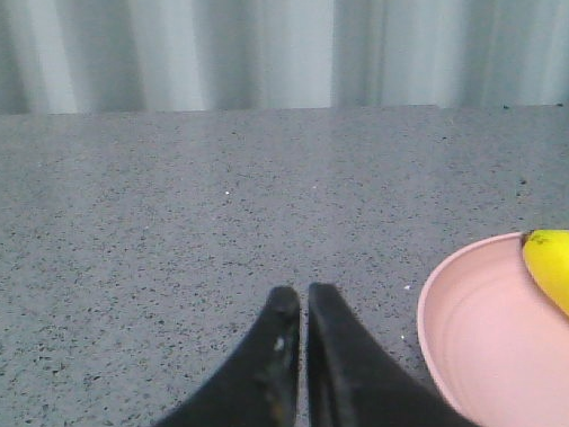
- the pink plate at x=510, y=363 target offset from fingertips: Right 111 millimetres, down 112 millimetres, forward 141 millimetres
